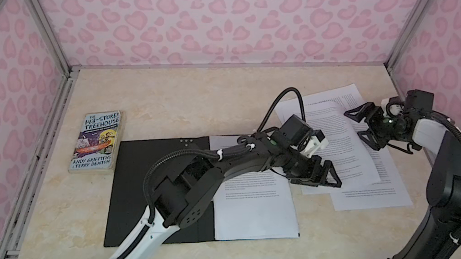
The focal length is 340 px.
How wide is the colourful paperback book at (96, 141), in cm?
13.6
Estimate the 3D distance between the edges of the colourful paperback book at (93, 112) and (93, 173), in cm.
20.4
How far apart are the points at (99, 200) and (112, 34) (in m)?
0.553
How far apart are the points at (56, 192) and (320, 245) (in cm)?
71.1
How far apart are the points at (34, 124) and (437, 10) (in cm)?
129.8
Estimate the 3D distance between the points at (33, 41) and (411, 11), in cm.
121.3
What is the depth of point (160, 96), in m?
1.156
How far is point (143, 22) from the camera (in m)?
1.128
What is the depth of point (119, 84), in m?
1.199
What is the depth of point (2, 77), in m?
0.922
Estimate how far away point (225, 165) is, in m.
0.630
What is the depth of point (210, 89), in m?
1.175
